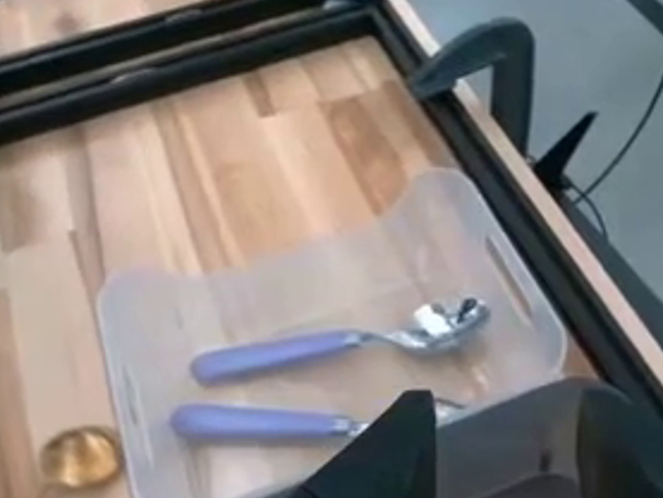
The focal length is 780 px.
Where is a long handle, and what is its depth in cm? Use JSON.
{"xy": [235, 362], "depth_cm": 42.9}
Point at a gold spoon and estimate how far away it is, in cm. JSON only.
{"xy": [80, 456], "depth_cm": 40.4}
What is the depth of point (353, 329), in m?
0.45
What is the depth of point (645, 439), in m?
0.09
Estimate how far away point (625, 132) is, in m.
1.73
